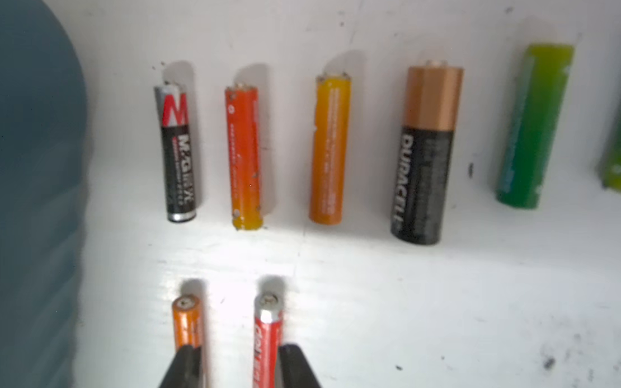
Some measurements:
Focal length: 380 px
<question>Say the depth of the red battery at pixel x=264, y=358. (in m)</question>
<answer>0.134 m.</answer>
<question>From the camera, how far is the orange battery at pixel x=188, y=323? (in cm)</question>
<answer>12.9 cm.</answer>
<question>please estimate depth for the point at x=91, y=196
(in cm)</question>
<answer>12.3 cm.</answer>
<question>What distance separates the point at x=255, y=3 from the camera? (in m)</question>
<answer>0.109 m.</answer>
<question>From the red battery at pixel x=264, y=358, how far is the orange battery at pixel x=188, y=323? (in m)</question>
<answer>0.028 m.</answer>
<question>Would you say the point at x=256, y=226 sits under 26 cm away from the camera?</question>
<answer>Yep.</answer>
